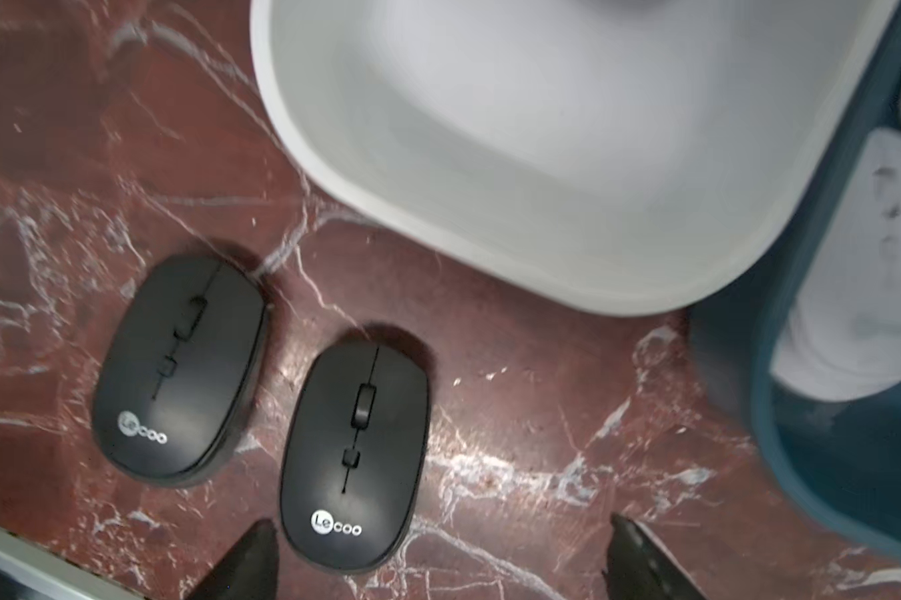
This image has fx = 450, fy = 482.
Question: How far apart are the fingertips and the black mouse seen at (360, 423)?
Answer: 0.095m.

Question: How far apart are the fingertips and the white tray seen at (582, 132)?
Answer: 0.158m.

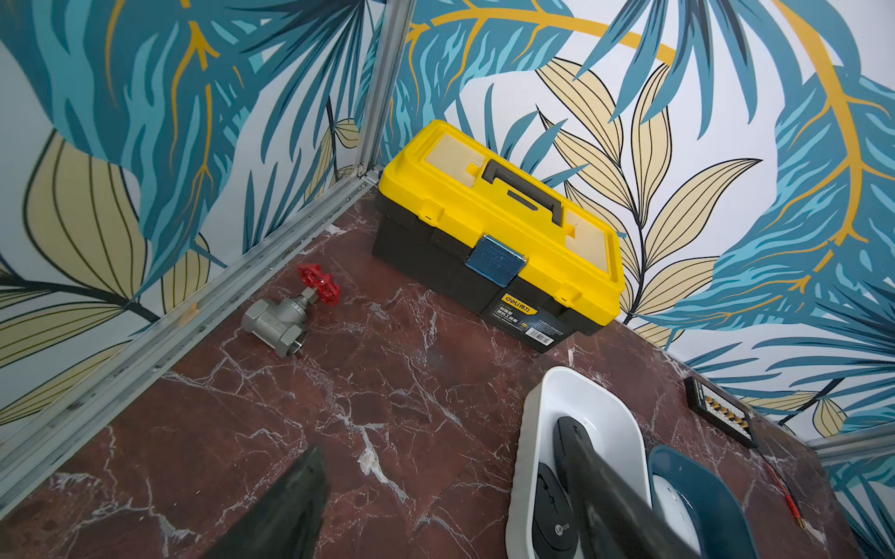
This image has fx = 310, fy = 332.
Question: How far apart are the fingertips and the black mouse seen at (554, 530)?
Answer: 0.357m.

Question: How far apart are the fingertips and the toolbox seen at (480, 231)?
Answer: 0.321m.

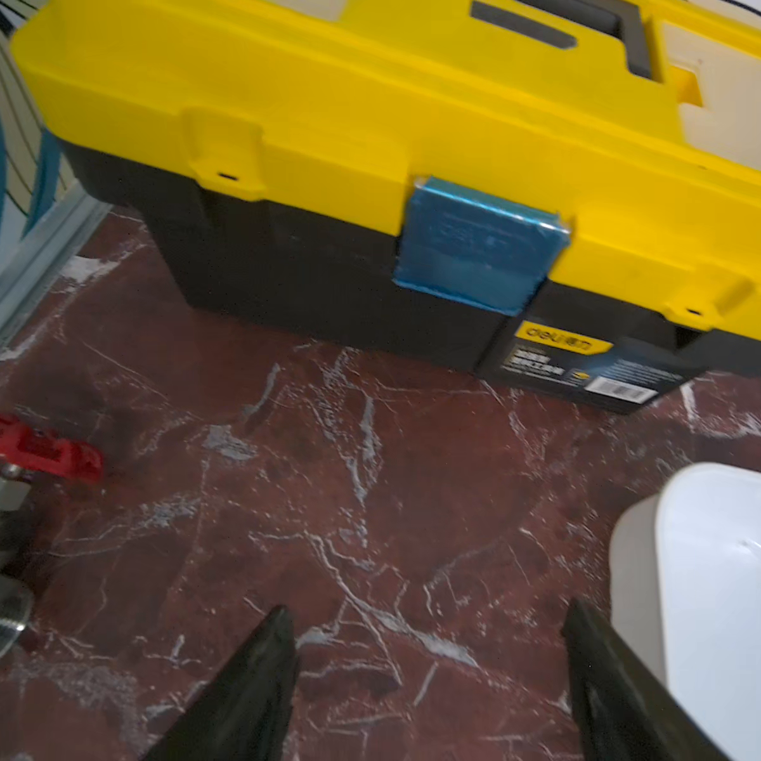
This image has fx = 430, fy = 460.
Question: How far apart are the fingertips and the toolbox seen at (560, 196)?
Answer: 0.146m.

